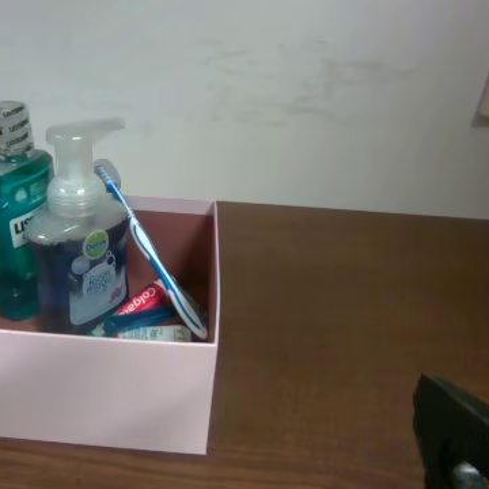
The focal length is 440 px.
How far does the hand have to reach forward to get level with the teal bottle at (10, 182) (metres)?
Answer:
0.236m
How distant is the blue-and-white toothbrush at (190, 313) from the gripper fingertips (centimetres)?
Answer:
25.5cm
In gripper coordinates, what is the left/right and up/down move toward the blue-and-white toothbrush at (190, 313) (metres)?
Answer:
0.008m to the right; 0.123m down
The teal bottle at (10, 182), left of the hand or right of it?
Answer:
Left
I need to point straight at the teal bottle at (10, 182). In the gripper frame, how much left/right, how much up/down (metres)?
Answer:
0.124m to the left; 0.021m down
